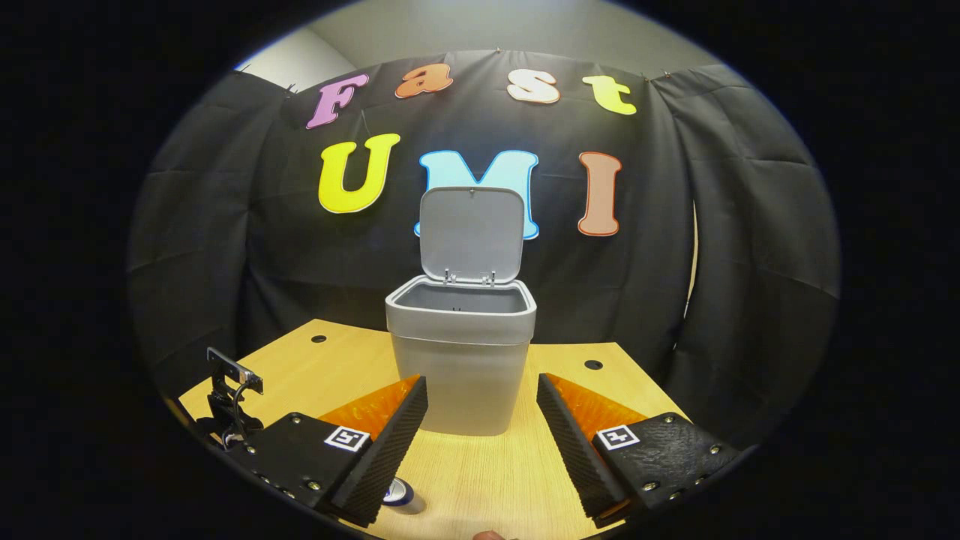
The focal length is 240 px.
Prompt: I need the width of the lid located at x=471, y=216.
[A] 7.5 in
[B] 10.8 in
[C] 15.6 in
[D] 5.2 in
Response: [A] 7.5 in

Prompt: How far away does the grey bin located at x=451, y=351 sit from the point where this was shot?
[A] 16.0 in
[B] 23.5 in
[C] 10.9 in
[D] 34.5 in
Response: [C] 10.9 in

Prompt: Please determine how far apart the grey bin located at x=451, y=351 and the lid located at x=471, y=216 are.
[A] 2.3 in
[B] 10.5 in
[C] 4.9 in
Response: [B] 10.5 in

